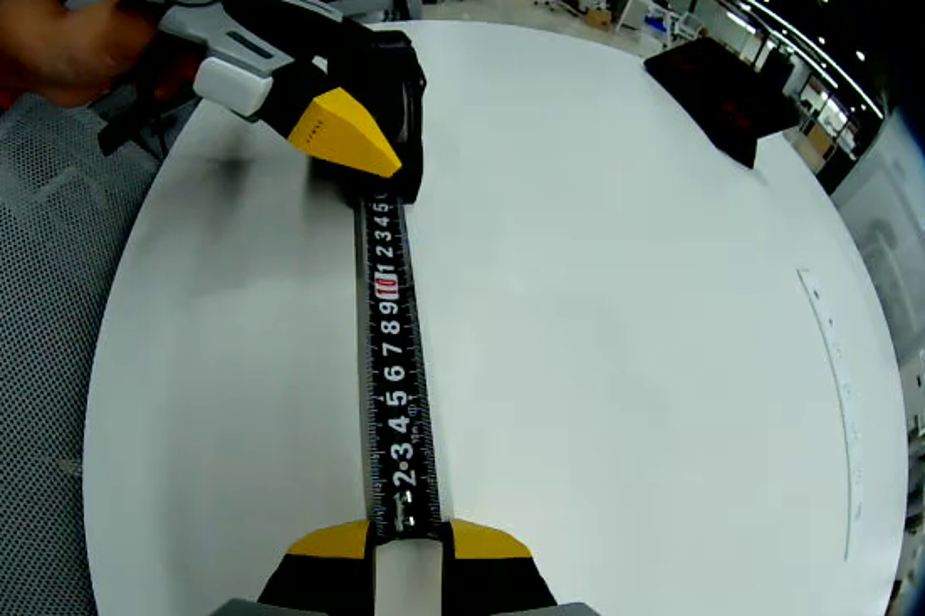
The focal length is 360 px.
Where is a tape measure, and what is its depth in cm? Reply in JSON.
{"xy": [397, 417], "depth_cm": 12.3}
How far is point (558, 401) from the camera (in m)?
0.143
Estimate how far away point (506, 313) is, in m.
0.161
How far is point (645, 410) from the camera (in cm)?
13.9
